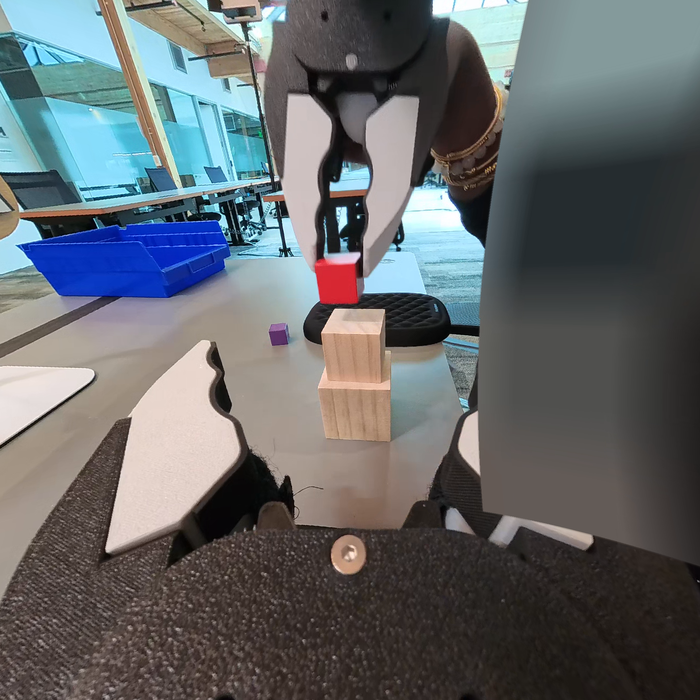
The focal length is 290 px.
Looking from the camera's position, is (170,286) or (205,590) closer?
(205,590)

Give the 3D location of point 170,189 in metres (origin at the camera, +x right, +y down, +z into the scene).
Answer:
(-2.154, -1.923, 3.516)

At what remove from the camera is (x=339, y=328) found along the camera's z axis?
0.19 m

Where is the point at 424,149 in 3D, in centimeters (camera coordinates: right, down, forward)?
(3.9, -10.6, 15.6)

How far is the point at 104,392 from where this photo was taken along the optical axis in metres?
0.30

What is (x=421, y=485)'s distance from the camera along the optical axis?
19.1 cm

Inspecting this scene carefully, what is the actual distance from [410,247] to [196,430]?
3.74 m

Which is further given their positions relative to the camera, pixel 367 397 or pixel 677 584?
pixel 367 397

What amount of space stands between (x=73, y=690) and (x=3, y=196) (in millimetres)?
441

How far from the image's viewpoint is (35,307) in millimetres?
548

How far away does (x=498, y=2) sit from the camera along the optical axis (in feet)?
15.60

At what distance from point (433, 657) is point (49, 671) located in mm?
54

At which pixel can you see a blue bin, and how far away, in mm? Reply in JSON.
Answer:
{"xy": [125, 261], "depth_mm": 505}

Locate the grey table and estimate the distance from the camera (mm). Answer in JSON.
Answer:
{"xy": [189, 329], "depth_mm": 419}

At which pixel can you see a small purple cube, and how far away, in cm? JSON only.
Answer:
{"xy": [279, 334], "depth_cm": 35.5}

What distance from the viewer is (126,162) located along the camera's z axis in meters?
4.79

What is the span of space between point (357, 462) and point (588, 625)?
175 mm

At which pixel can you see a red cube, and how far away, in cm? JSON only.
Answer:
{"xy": [337, 280], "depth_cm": 18.0}

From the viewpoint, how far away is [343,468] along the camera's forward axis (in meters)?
0.21

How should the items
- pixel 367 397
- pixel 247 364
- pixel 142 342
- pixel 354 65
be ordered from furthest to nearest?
pixel 142 342, pixel 247 364, pixel 367 397, pixel 354 65

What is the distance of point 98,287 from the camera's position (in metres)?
0.56
